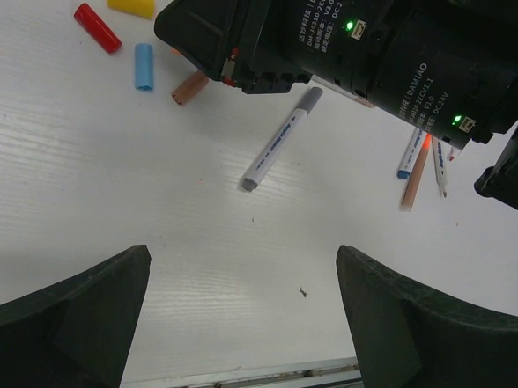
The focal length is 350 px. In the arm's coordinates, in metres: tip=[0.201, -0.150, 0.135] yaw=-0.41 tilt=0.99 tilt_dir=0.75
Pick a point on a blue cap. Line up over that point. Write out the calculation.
Blue cap: at (144, 67)
Spot straight below the gripper: (159, 235)
Error right in the image ≈ -0.013 m
Error up in the image ≈ 0.121 m
Image right, in the arm's axes = (cos(yaw), sin(yaw)) = (cos(-0.41), sin(-0.41)) = (0.917, -0.399)
Image up, in the arm's axes = (-sin(yaw), cos(yaw)) = (0.399, 0.917)
Move = error right * image right + error up * image up = -0.013 * (0.917, -0.399) + 0.121 * (0.399, 0.917) = (0.036, 0.116) m
Goal = tip + move = (0.201, -0.150) + (0.036, 0.116) = (0.237, -0.034) m
Distance to move = sqrt(0.036^2 + 0.116^2) = 0.121 m
Lined up to begin with (within 0.02 m)? 0.121 >= 0.02, so no
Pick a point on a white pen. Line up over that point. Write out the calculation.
White pen: at (280, 142)
Spot straight below the gripper: (159, 235)
Error right in the image ≈ 0.106 m
Error up in the image ≈ 0.080 m
Image right, in the arm's axes = (cos(yaw), sin(yaw)) = (cos(-0.41), sin(-0.41)) = (0.917, -0.399)
Image up, in the arm's axes = (-sin(yaw), cos(yaw)) = (0.399, 0.917)
Move = error right * image right + error up * image up = 0.106 * (0.917, -0.399) + 0.080 * (0.399, 0.917) = (0.129, 0.031) m
Goal = tip + move = (0.201, -0.150) + (0.129, 0.031) = (0.330, -0.119) m
Distance to move = sqrt(0.129^2 + 0.031^2) = 0.133 m
Lined up to begin with (within 0.02 m)? 0.133 >= 0.02, so no
